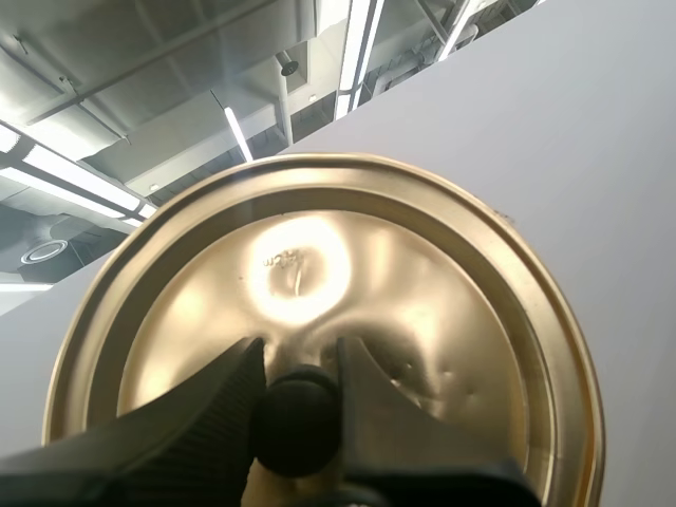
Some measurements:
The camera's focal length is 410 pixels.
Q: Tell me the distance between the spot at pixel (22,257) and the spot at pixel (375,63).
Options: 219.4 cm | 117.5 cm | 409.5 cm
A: 219.4 cm
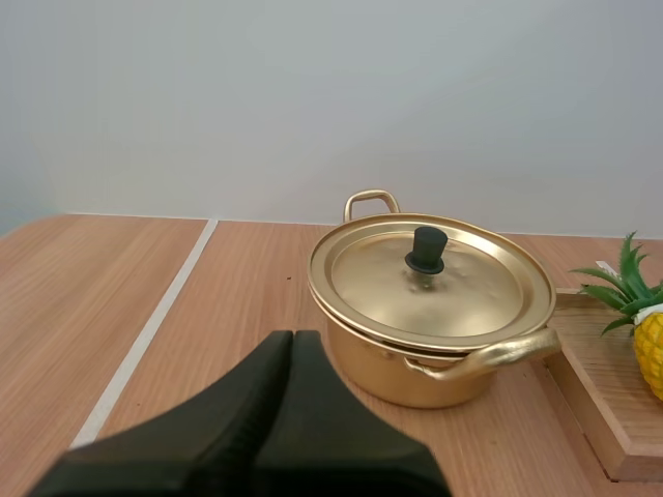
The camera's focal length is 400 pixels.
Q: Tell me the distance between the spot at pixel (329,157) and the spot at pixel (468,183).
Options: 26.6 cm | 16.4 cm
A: 16.4 cm
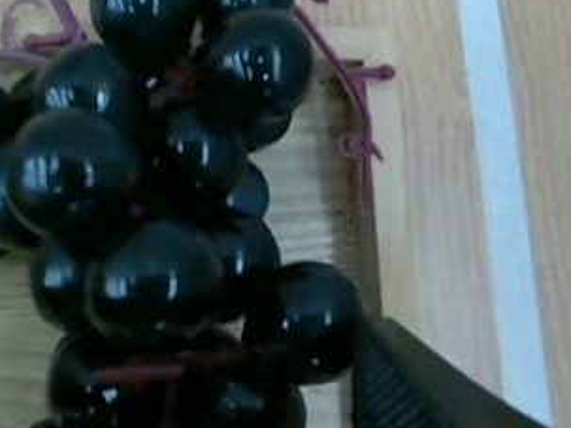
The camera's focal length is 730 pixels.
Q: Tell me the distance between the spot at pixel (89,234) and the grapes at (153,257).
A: 1.3 cm
